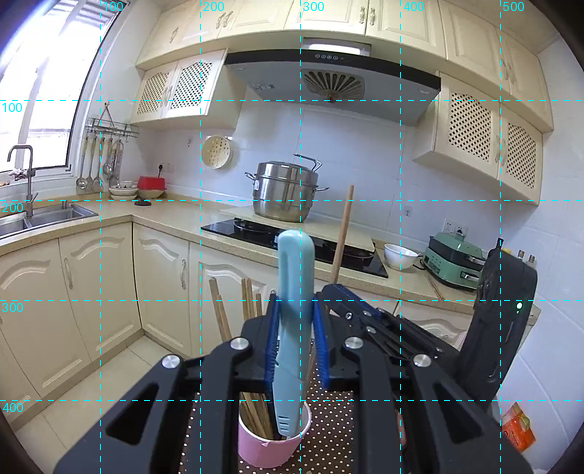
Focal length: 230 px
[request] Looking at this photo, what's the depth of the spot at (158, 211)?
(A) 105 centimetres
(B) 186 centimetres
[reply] A
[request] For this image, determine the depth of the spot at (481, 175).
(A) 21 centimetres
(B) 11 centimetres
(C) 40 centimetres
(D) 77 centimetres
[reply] D
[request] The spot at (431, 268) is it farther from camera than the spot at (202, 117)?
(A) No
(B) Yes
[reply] A
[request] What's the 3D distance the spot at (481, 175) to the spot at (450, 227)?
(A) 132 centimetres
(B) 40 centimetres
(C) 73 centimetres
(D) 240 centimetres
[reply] B
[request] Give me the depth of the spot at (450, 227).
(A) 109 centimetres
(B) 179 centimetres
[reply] A
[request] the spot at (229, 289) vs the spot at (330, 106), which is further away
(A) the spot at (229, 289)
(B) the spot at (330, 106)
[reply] B
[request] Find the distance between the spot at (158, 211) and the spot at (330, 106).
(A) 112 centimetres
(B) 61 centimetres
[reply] A
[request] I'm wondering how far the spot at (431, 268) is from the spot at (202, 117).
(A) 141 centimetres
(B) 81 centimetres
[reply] A
